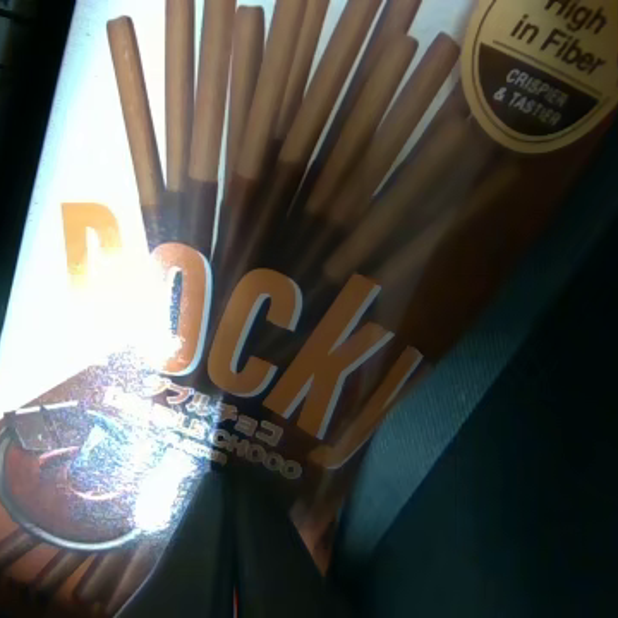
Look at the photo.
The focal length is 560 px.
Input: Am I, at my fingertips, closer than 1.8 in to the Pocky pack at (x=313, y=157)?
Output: No.
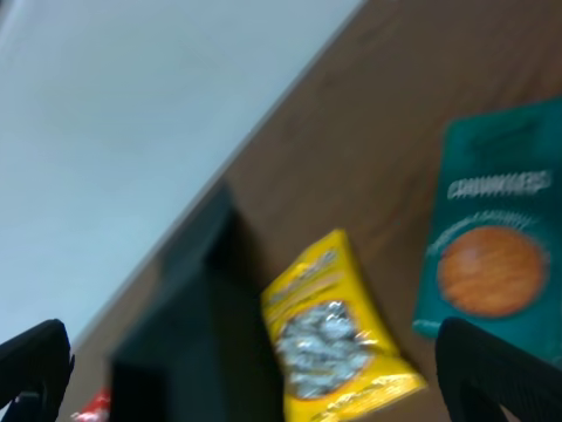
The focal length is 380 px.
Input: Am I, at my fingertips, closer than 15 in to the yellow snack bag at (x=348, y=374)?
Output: Yes.
